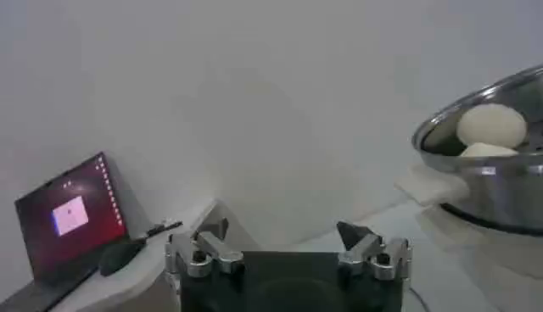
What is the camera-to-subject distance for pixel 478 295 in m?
0.36

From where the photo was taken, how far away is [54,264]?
0.83m

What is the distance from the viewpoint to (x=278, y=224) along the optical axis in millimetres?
735

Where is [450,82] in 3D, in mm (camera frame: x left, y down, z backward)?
(-380, -164, -591)

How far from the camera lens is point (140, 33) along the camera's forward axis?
70.7 centimetres

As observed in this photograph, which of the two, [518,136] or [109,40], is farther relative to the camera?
[109,40]

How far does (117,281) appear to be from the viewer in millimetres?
487

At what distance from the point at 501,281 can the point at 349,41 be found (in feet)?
1.66

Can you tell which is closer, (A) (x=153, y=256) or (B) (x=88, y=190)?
(A) (x=153, y=256)

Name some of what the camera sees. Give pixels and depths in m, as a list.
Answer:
- laptop (73,220): 0.813 m
- steamer (484,183): 0.241 m

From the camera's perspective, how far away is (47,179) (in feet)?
2.87

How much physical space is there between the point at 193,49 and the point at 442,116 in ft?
1.85

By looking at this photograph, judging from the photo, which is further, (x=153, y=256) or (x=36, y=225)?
(x=36, y=225)

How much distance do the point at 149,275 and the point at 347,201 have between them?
1.501 feet

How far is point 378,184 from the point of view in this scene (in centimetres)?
66.4

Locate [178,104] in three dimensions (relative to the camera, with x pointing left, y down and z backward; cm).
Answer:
(24.3, -14.3, -72.6)

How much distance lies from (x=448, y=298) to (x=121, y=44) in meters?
0.87

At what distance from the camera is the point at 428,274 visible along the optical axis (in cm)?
42.8
